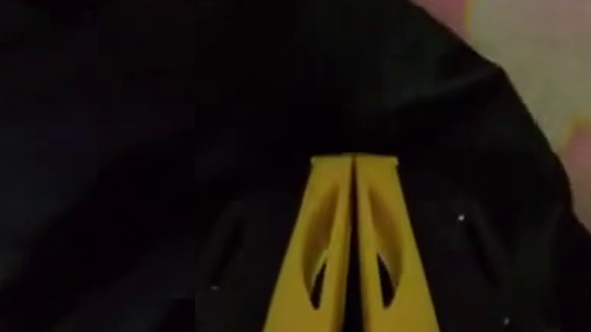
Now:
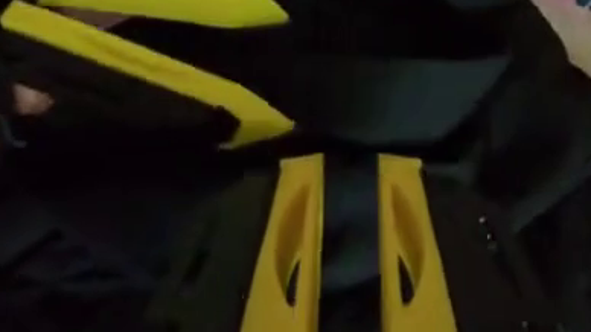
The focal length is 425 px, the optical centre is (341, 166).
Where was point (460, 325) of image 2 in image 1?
on the gripper
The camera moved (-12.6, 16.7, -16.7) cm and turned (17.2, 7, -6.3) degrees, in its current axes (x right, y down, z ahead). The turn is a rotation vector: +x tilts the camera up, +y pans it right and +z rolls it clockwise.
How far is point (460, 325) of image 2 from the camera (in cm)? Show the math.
Match in image 1: it moves with the camera, so can't triangulate
Depth by eye ≈ 7.2 cm
